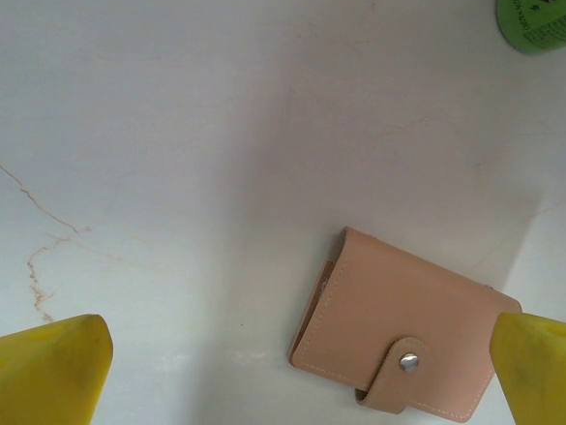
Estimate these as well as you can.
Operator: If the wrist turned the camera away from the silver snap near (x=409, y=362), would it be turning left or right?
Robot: Left.
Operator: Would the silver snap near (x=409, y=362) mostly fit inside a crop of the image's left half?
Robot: No.
